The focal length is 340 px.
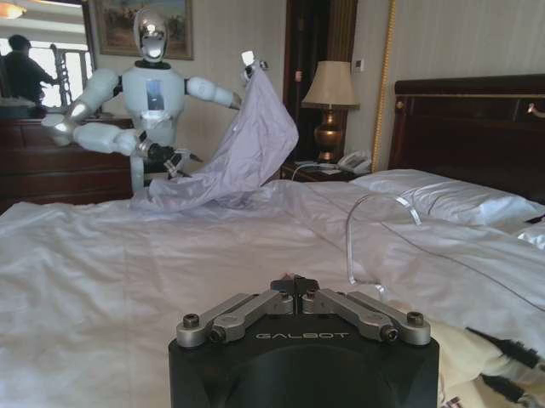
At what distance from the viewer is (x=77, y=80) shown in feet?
9.358

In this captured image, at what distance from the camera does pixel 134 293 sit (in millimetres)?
795

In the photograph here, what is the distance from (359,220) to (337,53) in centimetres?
198.5

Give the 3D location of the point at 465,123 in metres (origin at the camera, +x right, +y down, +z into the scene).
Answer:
(1.005, -0.443, 1.751)

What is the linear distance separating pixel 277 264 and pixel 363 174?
4.827ft

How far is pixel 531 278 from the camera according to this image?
2.598 feet

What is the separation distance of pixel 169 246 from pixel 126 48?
2621mm

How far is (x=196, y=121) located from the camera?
11.173 ft

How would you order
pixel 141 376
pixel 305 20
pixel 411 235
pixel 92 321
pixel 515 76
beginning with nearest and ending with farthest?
1. pixel 141 376
2. pixel 92 321
3. pixel 411 235
4. pixel 515 76
5. pixel 305 20

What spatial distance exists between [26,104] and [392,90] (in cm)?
264.2

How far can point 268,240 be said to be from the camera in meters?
1.152

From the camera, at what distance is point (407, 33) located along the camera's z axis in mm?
2085

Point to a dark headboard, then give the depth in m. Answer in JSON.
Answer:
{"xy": [468, 119], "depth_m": 1.733}

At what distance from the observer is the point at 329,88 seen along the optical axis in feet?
7.735

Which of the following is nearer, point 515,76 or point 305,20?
point 515,76

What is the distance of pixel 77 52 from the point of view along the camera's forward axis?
2.790m

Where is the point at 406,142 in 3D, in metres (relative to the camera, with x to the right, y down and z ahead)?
(0.844, -0.418, 2.131)

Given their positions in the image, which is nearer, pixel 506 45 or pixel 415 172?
pixel 506 45
